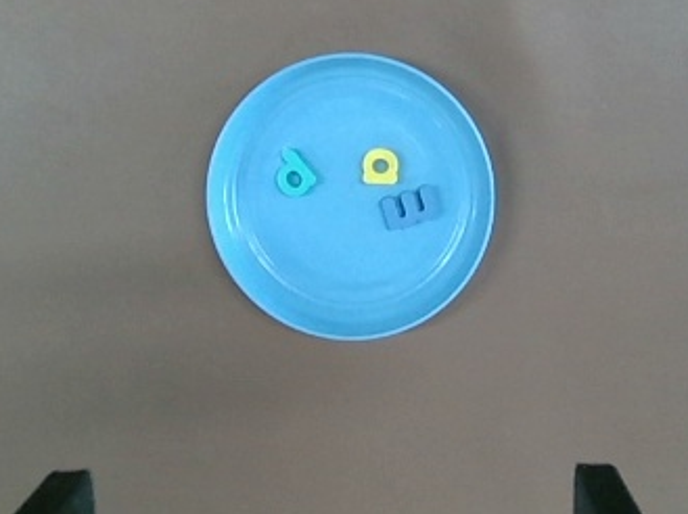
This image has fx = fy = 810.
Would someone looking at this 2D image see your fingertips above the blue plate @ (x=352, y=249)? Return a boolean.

False.

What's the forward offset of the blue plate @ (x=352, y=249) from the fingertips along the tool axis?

Around 0.413m.

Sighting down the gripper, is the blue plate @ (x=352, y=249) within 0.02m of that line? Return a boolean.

False

